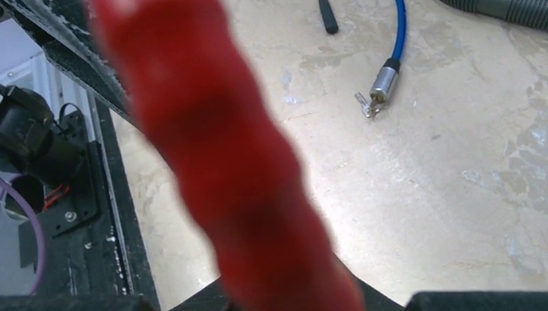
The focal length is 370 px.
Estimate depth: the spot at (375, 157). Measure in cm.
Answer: ~42.9 cm
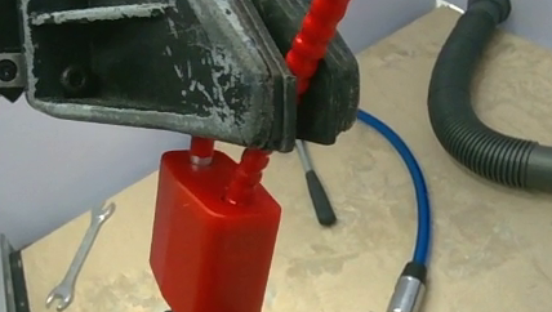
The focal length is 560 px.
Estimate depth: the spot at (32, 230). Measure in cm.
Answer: ~78.2 cm
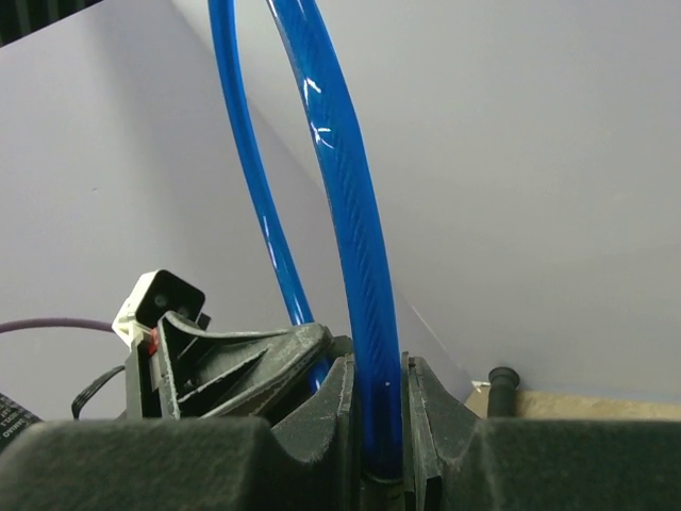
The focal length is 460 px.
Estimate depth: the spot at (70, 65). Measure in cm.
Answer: ~73.3 cm
